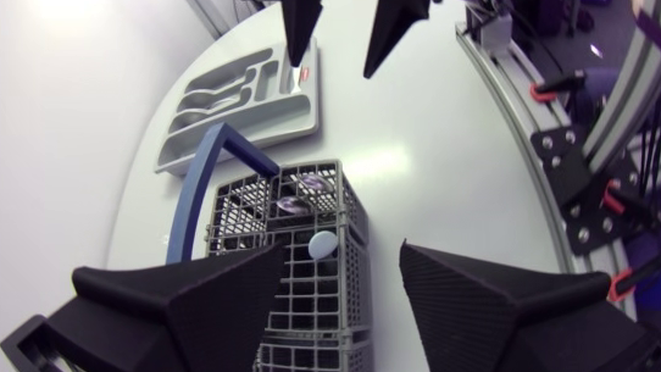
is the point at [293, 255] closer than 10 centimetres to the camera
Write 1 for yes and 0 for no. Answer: 0
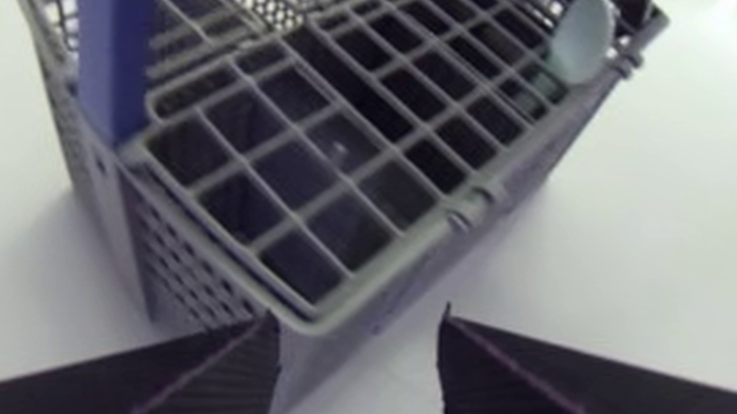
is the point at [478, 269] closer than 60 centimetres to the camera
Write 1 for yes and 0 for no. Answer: 1
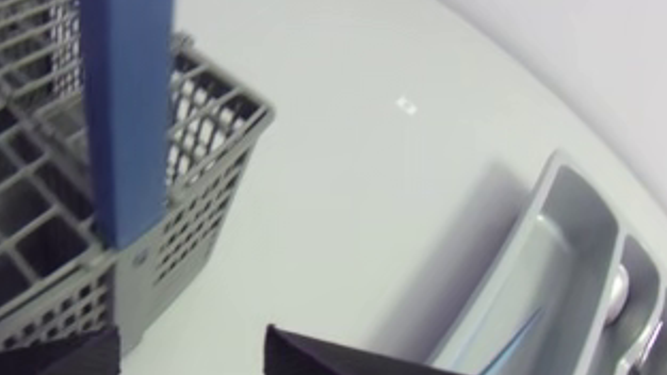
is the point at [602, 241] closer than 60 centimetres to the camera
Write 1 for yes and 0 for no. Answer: 1
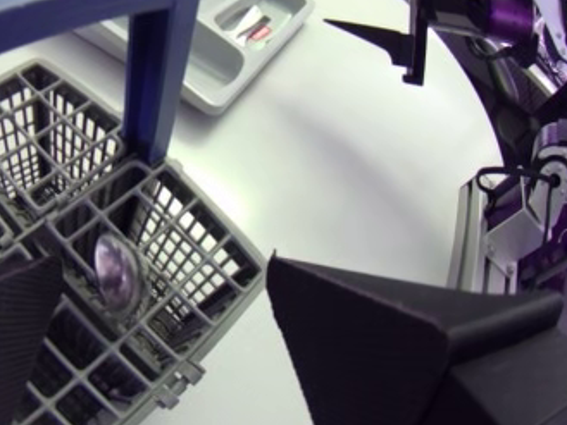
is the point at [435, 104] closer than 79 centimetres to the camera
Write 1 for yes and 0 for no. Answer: 1
